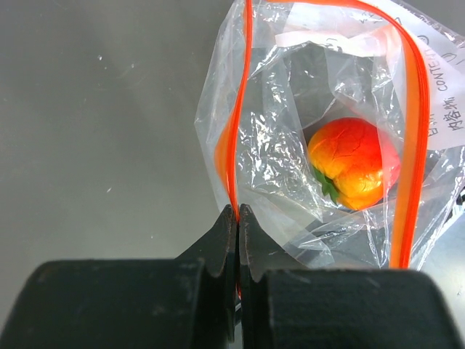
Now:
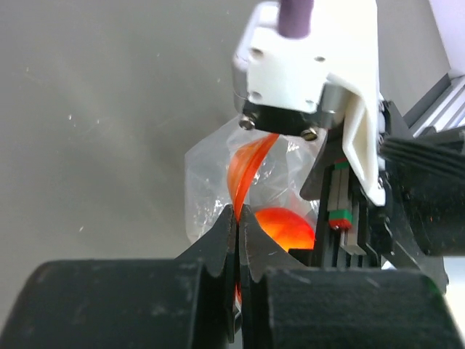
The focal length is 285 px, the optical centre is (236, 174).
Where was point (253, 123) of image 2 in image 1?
moved
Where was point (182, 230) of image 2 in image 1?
[214, 202]
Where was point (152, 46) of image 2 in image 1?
out of view
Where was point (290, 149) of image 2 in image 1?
hidden
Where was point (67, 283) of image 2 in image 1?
on the gripper
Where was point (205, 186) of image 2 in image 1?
[245, 156]
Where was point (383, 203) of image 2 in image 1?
out of view
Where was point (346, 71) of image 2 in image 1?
moved
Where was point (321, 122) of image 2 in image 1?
moved
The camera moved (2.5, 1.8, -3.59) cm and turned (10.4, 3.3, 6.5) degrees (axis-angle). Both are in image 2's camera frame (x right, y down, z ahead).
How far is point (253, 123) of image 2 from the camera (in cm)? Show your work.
Match in image 1: it moved, so can't triangulate
Depth by eye ≈ 9.5 cm
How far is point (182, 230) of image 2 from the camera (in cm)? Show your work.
Match in image 1: (214, 202)
Lens distortion: small
Without the rotation = (214, 202) rotated by (-10.4, -3.3, -6.5) degrees = (203, 259)
Shift in y = 259 − 230 = 29 px
Pixels from centre = 259 − 174 = 85 px
Depth = (focal length × move down − pixels from centre × move ahead) / shift = (285 × 1.8 − 85 × (-3.59)) / 29 = (513 − (-305.15)) / 29 = 818.15 / 29 = 28.2 cm
